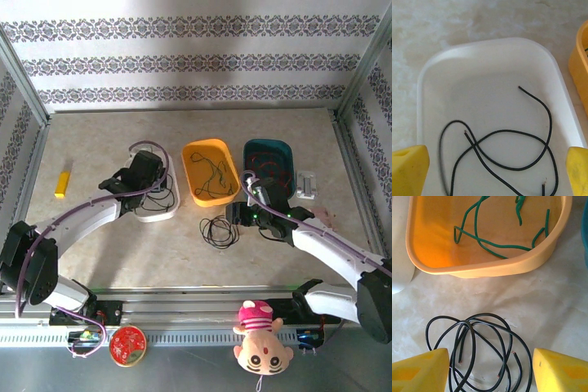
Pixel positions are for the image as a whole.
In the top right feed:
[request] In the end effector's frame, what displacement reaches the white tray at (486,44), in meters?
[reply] The white tray at (486,44) is 0.015m to the left, 0.030m up and 0.151m forward.
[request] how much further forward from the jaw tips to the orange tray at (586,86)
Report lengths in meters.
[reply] 0.132m from the fingertips.
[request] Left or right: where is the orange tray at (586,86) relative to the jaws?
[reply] That's right.
